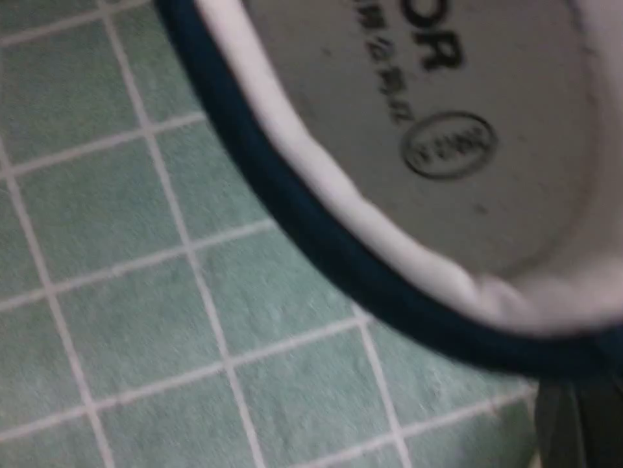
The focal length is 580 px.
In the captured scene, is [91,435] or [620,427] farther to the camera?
[91,435]

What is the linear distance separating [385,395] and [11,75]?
165mm

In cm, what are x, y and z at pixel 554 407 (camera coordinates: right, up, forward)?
(4.3, -3.1, 10.1)

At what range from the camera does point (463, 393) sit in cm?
20.0

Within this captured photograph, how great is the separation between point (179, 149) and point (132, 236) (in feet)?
0.109

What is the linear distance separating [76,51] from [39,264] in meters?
0.072

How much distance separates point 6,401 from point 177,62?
126 millimetres

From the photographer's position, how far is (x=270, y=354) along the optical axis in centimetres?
20.1

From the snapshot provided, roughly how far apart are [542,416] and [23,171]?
0.582 ft

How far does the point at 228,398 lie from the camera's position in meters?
0.201

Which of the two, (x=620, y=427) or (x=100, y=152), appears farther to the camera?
(x=100, y=152)

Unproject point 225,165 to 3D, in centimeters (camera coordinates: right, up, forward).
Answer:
(-2.9, 2.3, 20.3)

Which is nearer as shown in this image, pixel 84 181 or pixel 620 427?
pixel 620 427

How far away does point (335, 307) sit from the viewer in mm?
202

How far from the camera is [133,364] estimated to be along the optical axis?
202 millimetres

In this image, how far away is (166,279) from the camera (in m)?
0.202

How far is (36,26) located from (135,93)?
0.128 ft

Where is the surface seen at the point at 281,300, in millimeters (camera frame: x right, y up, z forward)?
(-10, -23, 202)

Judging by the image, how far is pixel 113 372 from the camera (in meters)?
0.202

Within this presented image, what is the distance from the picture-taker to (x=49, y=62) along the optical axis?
20.4 centimetres

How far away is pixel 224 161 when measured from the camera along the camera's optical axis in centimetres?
20.3
